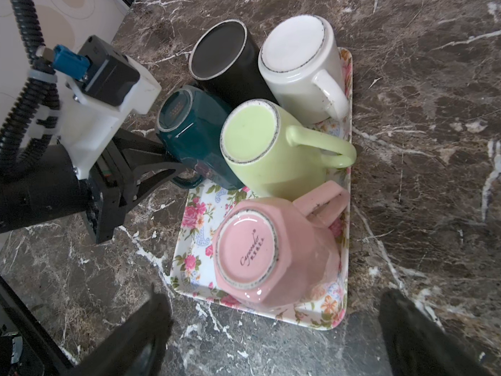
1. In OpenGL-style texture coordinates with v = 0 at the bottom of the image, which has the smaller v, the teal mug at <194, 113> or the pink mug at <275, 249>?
the pink mug
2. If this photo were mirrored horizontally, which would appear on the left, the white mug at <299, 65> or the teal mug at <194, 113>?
the white mug
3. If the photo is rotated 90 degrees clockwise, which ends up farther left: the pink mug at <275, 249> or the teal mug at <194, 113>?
the pink mug
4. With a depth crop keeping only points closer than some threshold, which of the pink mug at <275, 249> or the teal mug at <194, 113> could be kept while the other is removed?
the pink mug
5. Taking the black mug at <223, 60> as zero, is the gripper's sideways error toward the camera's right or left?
right
